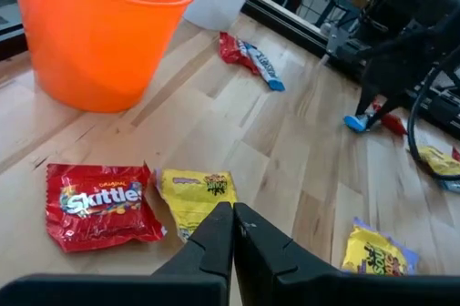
<question>what depth is the yellow packet at pixel (192, 190) at
(in centimeters)</question>
<answer>24.9 cm</answer>
<question>How about the red candy packet at pixel (99, 214), does it exceed 16 cm across? True or false?</question>
<answer>false</answer>
<question>Estimate the distance between the camera and the red candy packet at pixel (99, 214). (in centimeters)</question>
<answer>20.6 cm</answer>
